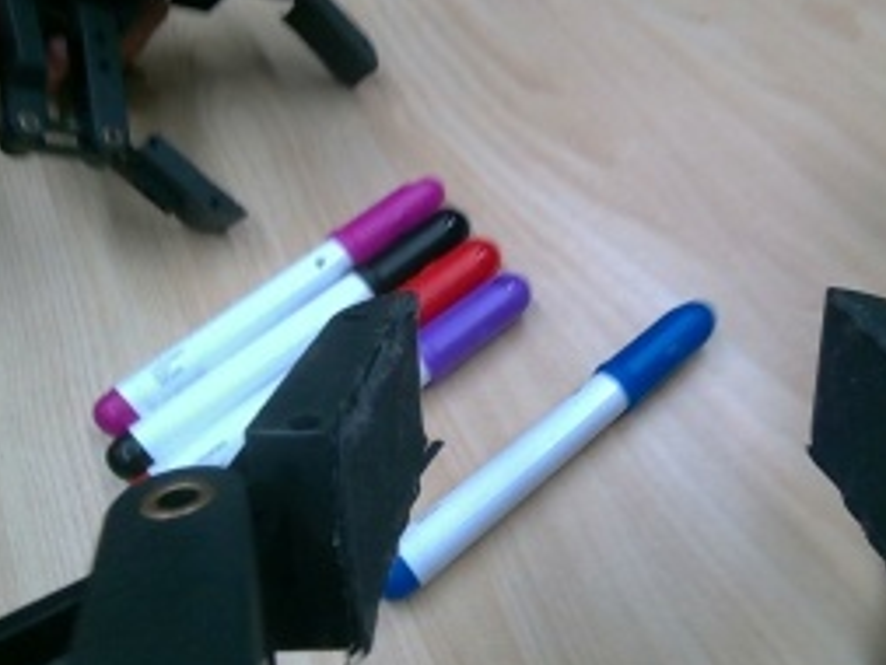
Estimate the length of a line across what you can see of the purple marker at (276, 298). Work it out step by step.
True size ≈ 13.2 cm
Edge pixels: (98, 424), (438, 184)
Size in pixels = √((438 − 98)² + (424 − 184)²) = 416 px
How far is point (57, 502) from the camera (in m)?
0.21
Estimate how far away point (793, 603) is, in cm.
21.3
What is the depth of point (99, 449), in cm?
22.5
